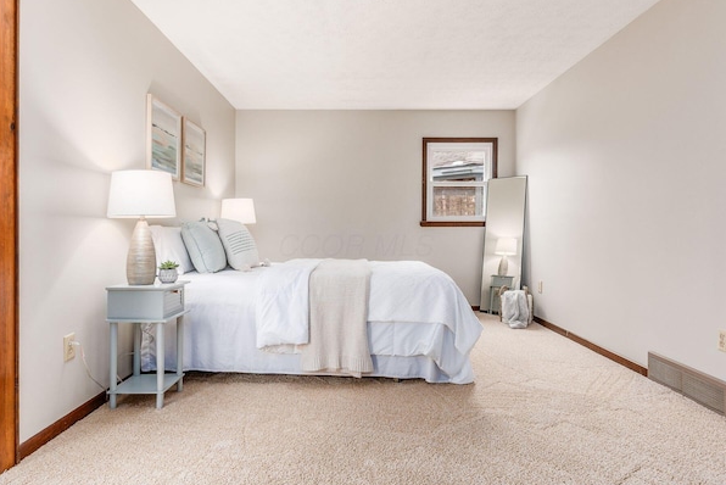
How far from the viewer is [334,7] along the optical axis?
265 cm

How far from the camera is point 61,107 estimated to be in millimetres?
1909

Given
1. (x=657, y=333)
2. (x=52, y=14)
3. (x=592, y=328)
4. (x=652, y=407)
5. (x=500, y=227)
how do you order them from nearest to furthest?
(x=52, y=14) → (x=652, y=407) → (x=657, y=333) → (x=592, y=328) → (x=500, y=227)

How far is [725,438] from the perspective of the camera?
190 centimetres

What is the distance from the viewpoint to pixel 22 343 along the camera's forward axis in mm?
1661

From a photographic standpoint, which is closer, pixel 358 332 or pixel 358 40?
pixel 358 332

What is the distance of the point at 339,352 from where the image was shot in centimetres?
249

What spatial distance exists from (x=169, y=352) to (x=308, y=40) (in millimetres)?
2473

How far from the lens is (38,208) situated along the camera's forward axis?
5.76 feet

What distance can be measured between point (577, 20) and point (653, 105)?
78 cm

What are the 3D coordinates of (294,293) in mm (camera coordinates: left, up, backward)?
(428, -314, -2475)

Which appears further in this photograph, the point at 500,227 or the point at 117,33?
the point at 500,227

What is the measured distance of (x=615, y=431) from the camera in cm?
193

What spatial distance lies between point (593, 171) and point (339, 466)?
3.04m

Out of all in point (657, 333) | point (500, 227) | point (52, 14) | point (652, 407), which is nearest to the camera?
point (52, 14)

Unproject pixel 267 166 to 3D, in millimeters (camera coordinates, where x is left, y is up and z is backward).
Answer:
(1170, 929, -4878)

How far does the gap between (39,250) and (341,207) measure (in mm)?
3368

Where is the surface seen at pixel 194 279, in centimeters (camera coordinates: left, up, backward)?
(112, -25, -265)

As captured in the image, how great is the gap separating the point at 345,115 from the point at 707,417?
419 cm

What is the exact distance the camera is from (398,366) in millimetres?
2558

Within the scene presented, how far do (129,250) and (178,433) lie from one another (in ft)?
3.23

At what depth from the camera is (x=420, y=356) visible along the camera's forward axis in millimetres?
2545

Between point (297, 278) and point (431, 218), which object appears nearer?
point (297, 278)
